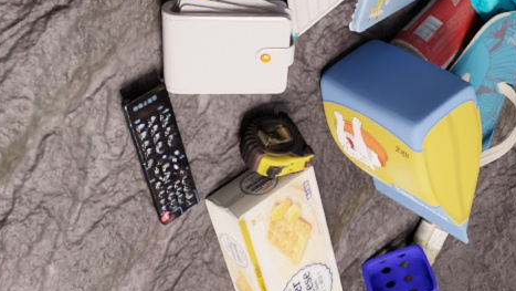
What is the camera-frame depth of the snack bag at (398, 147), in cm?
112.9
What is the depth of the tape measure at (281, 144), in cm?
103.6
